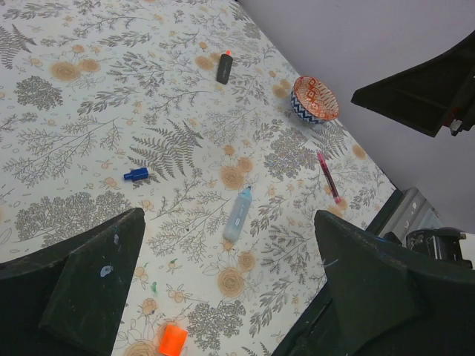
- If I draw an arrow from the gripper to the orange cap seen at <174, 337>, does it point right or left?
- Left.
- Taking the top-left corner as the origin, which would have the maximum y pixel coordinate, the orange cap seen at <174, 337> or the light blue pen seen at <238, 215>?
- The orange cap.
